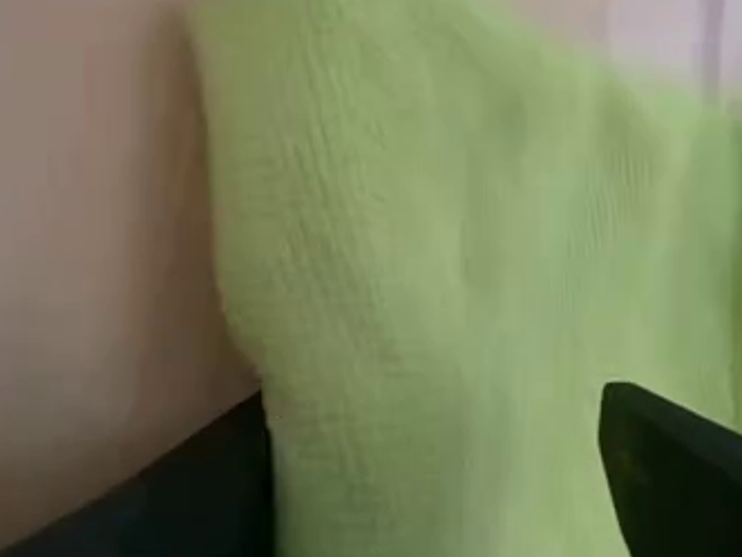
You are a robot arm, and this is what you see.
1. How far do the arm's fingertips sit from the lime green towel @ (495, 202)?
4.3 cm
